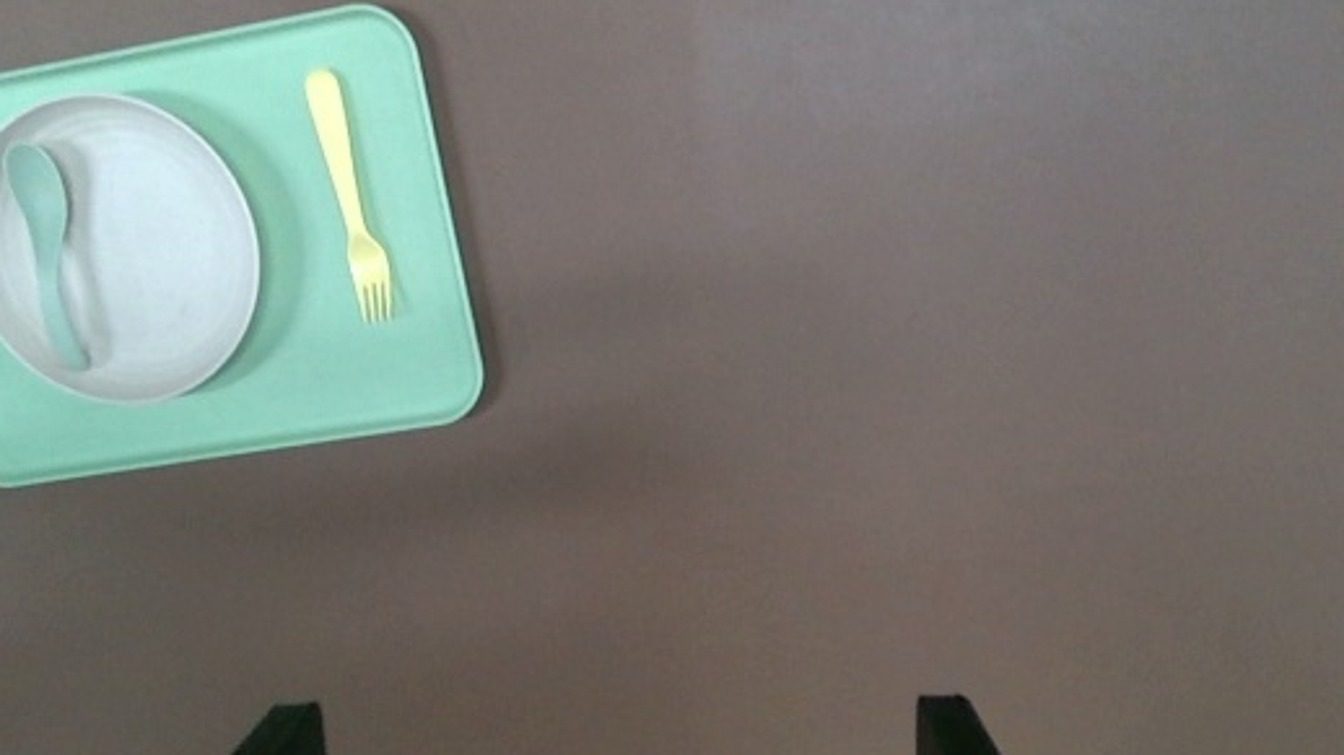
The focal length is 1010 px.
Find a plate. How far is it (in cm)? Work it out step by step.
Pixel: (159, 265)
Edges: (110, 97), (110, 400)
Size in the image = 400 - 97 = 303 px
True size ~ 19.8 cm
Depth = focal length * true size / size in the image = 1010 * 19.8 / 303 = 66.0 cm
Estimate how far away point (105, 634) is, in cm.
71.5
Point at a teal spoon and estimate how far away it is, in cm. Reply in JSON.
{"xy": [35, 175], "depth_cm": 62.9}
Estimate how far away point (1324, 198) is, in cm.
59.2
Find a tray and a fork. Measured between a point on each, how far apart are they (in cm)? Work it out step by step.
Tray: pixel (315, 374), depth ~ 66.1 cm
Fork: pixel (367, 258), depth ~ 64.1 cm
Offset across the image ~ 8.6 cm
Depth offset = 66.1 - 64.1 = 2.0 cm
Straight-line distance = sqrt(offset across the image**2 + depth offset**2) = sqrt(8.6**2 + 2.0**2) = 8.8 cm
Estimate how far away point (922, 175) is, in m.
0.61
